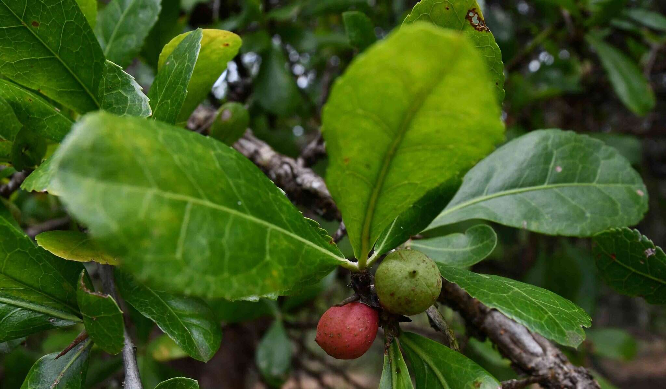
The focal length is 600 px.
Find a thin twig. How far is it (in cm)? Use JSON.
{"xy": [441, 326], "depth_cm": 15.3}
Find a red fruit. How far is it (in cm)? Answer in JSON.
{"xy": [348, 330], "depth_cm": 14.2}
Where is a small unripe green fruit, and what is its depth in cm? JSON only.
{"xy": [407, 282], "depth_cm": 13.9}
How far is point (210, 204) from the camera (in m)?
0.112
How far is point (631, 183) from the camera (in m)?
0.201
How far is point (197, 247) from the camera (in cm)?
10.8
